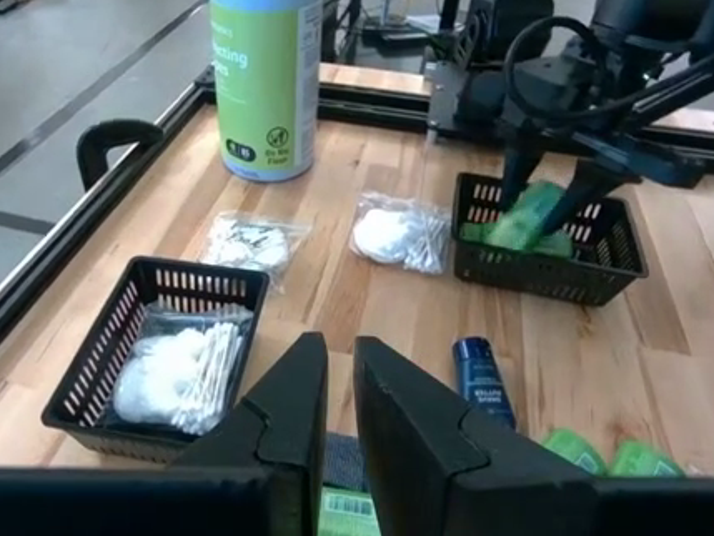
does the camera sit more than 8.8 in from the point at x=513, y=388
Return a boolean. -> True
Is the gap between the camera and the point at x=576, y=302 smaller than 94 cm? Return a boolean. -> True
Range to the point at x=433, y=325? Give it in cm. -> 46.7 cm
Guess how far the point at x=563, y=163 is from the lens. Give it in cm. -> 68.9 cm
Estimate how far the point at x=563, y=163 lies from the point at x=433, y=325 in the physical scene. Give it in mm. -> 337 mm
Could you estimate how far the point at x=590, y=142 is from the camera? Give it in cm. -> 41.9 cm
